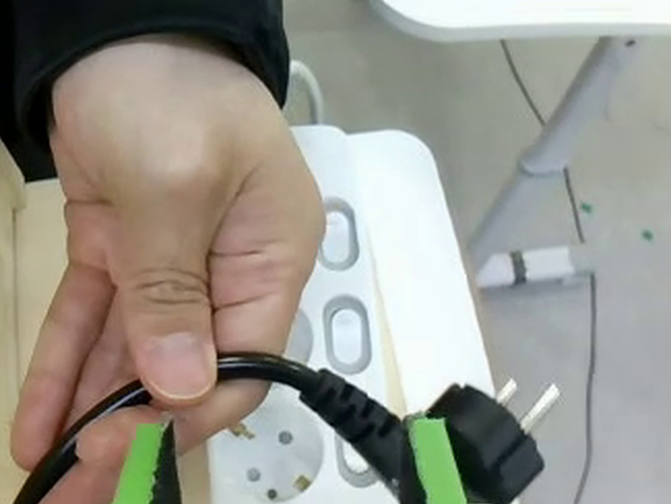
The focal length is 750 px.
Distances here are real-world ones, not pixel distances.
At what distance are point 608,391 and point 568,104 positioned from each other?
2.358ft

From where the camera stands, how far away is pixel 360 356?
0.921 ft

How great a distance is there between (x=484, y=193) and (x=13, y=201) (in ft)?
4.019

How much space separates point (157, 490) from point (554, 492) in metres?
1.263

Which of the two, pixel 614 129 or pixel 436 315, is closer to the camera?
pixel 436 315

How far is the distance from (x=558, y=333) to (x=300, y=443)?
1.176 meters

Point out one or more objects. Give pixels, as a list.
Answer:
- cable (269,372)
- two-pin plug (486,451)

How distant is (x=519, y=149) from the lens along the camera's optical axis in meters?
1.508

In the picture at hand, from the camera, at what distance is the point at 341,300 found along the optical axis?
28.8 centimetres

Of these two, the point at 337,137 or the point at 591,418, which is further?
the point at 591,418

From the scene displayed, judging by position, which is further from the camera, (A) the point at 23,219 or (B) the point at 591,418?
(B) the point at 591,418

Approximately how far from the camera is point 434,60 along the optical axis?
157.8 cm

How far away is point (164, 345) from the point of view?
16.0 centimetres

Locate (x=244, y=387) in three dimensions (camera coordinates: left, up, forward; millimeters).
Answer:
(23, -34, 185)

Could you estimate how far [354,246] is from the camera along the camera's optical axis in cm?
29.8

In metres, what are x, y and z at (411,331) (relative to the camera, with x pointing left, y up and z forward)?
(-0.033, -0.034, 0.323)

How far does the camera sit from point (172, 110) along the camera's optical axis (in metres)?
0.169

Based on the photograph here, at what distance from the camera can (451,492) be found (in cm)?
11.9
